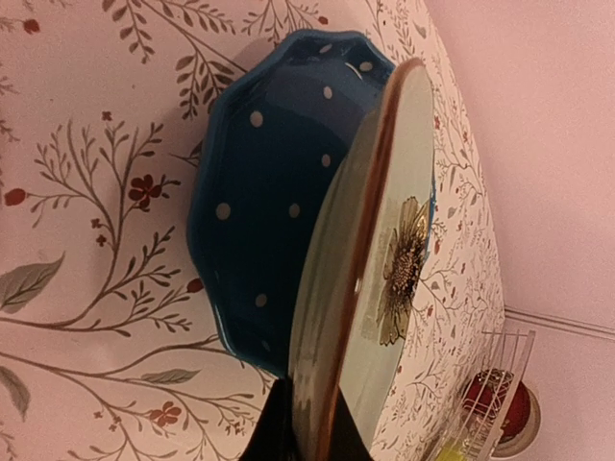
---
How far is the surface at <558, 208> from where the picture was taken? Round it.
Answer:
42 cm
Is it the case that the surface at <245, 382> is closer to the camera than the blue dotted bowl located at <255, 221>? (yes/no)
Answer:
No
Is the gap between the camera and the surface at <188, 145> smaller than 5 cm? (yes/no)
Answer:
No
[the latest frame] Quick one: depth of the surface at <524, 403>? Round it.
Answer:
49 cm
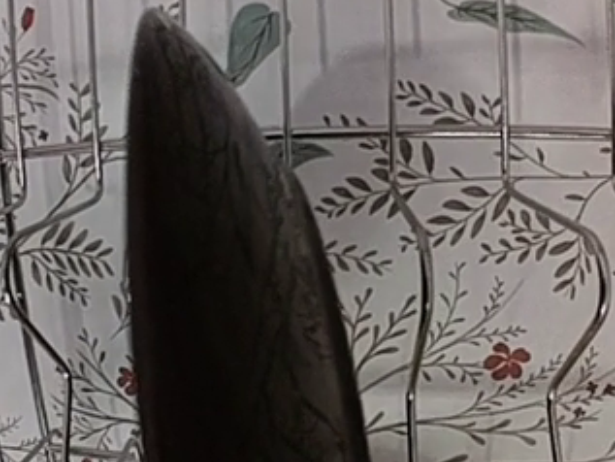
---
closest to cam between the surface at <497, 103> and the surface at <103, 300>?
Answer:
The surface at <497, 103>
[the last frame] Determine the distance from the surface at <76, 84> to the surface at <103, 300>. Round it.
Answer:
8 cm
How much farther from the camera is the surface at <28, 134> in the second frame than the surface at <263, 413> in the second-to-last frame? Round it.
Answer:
16 cm
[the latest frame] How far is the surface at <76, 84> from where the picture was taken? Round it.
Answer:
22 cm
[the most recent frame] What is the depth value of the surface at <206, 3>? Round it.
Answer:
21 cm
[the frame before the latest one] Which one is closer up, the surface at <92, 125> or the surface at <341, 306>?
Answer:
The surface at <341, 306>
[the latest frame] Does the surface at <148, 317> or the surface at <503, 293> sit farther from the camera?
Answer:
The surface at <503, 293>
